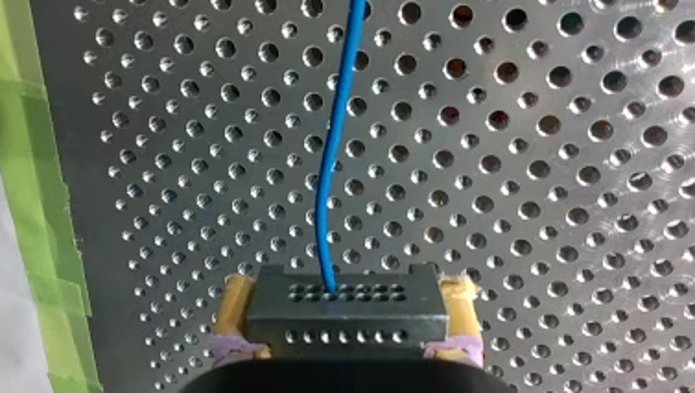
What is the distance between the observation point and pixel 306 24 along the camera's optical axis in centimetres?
23.4

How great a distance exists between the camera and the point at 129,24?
9.96 inches

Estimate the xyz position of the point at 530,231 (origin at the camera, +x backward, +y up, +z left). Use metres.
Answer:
(-0.255, -0.016, -0.083)

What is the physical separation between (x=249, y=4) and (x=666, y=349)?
0.820ft

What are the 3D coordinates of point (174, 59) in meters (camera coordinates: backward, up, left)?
(-0.256, 0.062, 0.079)

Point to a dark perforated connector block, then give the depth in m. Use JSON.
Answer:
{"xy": [345, 321], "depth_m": 0.112}

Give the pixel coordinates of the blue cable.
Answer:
(340, 119)

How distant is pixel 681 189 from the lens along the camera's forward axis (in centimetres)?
23.1

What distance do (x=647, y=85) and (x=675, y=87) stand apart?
1.0cm

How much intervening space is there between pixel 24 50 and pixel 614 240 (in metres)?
0.29

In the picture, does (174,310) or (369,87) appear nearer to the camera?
(369,87)

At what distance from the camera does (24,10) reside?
26.2 centimetres

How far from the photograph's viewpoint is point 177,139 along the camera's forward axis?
27.5 cm

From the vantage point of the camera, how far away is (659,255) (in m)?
0.25

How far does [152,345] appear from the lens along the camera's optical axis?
355mm

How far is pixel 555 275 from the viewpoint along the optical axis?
263 millimetres

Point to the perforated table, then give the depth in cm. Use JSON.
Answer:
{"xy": [546, 165], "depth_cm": 24.1}

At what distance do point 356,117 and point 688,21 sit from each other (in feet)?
0.42

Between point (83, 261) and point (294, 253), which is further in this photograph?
point (83, 261)
